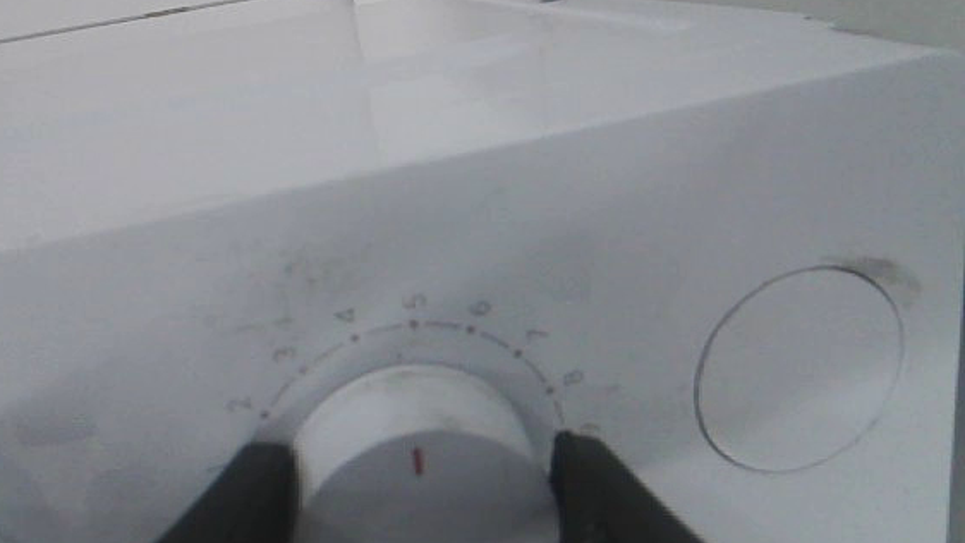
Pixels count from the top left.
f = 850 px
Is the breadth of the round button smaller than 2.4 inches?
yes
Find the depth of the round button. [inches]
5.4
